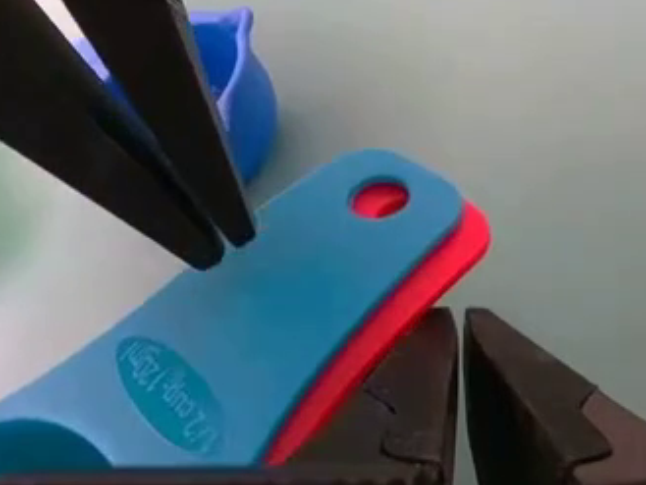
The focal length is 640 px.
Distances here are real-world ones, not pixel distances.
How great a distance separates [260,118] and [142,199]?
3.57 inches

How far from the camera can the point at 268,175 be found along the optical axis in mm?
183

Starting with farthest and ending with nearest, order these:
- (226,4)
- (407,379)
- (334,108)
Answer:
(226,4) > (334,108) > (407,379)

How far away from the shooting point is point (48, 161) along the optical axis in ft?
0.278

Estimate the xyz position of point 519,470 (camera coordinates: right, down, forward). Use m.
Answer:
(0.022, 0.025, 0.069)

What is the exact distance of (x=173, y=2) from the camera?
3.30 inches

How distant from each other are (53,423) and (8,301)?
126 mm

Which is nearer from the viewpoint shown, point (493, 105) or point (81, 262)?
point (493, 105)

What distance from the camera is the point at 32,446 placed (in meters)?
0.100

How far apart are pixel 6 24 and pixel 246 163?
10.2 centimetres

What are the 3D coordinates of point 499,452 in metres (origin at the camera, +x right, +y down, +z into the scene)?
(0.022, 0.026, 0.077)

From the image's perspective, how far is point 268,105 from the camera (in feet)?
0.587

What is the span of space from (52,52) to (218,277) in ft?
0.135

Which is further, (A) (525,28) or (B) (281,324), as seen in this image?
(A) (525,28)

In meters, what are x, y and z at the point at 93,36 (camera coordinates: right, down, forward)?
(-0.028, -0.025, 0.081)

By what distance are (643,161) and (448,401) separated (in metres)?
0.094

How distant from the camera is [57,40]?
83 mm

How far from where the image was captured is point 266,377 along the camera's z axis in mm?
90

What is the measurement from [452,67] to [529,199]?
0.157 ft

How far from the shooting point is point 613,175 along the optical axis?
138mm

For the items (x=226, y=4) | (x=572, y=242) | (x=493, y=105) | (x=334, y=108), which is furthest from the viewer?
(x=226, y=4)

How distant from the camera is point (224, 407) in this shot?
0.089m

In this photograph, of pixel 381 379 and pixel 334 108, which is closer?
pixel 381 379
